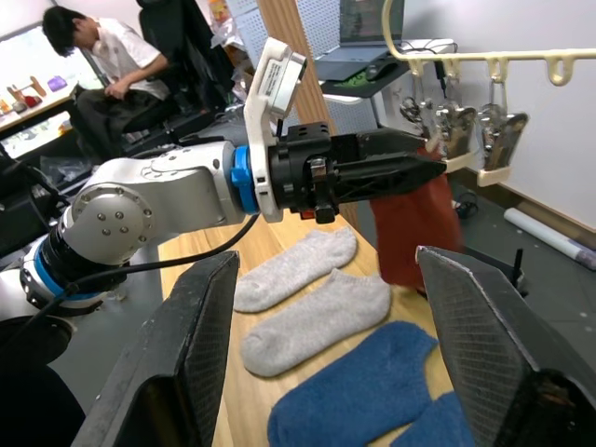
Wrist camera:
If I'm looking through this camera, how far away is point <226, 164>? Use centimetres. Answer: 23.3 centimetres or so.
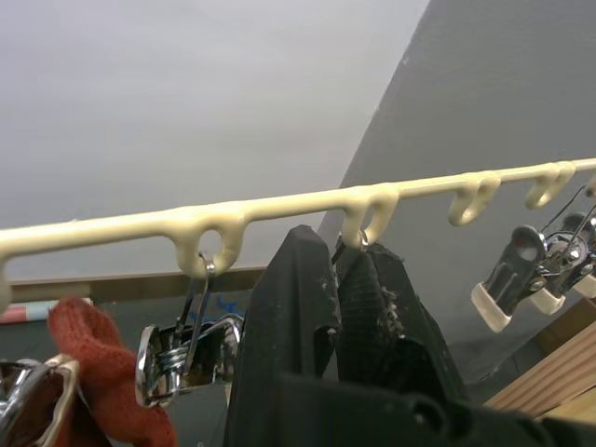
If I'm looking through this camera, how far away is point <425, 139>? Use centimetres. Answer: 59.7 centimetres or so.
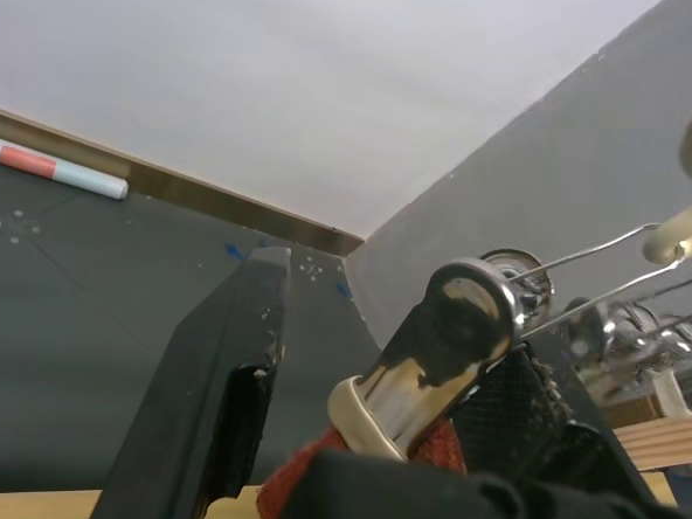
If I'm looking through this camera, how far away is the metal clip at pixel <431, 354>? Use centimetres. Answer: 7.3 centimetres or so.
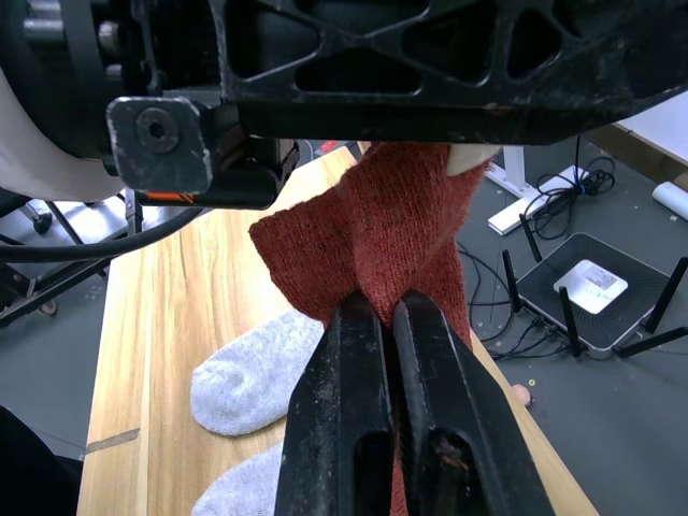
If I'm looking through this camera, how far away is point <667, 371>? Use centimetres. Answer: 78.7 centimetres or so.
